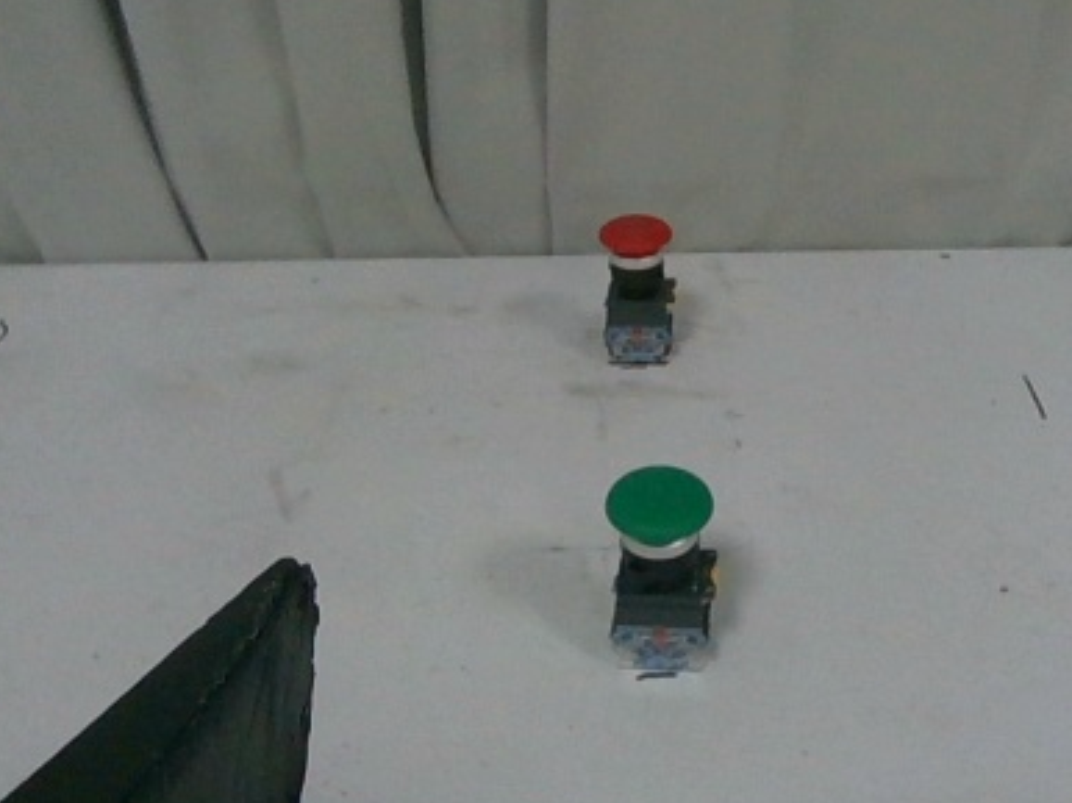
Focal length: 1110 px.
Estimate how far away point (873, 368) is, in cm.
59.2
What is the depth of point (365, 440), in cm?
55.4
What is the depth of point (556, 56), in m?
0.616
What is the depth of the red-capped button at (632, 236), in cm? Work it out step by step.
Actual size ≈ 3.6 cm
Endpoints: (601, 236), (670, 236)
Size in the image = 670 − 601 = 69 px
Distance = focal length × actual size / size in the image = 1110 × 3.6 / 69 = 57.9 cm
